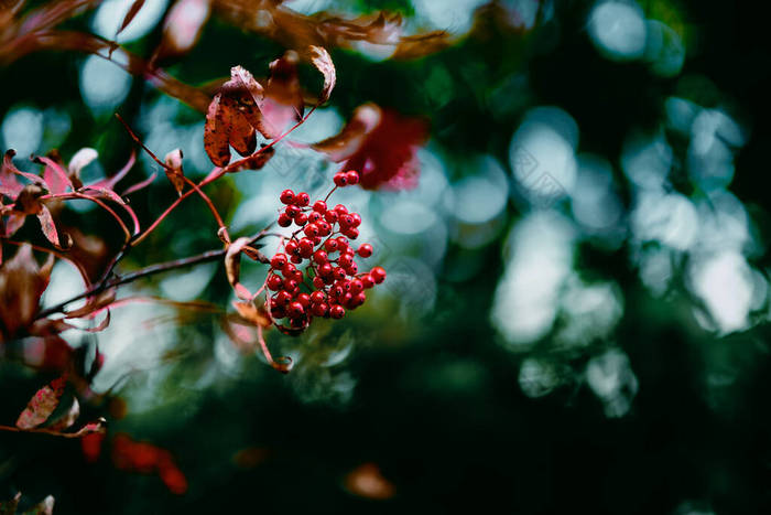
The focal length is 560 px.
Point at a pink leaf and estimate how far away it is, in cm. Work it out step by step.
Pixel: (325, 70)
Edges: (318, 46), (328, 98)
Apparent span = sqrt((328 - 318)^2 + (98 - 46)^2) = 53 px
Actual span: about 2.7 cm
Distance from the camera = focal length * actual span / apparent span = 560 * 2.7 / 53 = 28.5 cm
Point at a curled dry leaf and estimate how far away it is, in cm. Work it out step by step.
Pixel: (236, 118)
Edges: (221, 165), (248, 72)
Apparent span = sqrt((248 - 221)^2 + (165 - 72)^2) = 97 px
Actual span: about 4.9 cm
Distance from the camera = focal length * actual span / apparent span = 560 * 4.9 / 97 = 28.3 cm
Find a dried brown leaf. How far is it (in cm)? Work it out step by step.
Pixel: (216, 133)
Edges: (215, 95), (219, 165)
Apparent span = sqrt((219 - 215)^2 + (165 - 95)^2) = 70 px
Actual span: about 3.5 cm
Distance from the camera = focal length * actual span / apparent span = 560 * 3.5 / 70 = 28.0 cm
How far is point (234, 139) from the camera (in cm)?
28.3
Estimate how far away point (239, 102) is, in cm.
27.6
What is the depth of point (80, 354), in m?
0.424
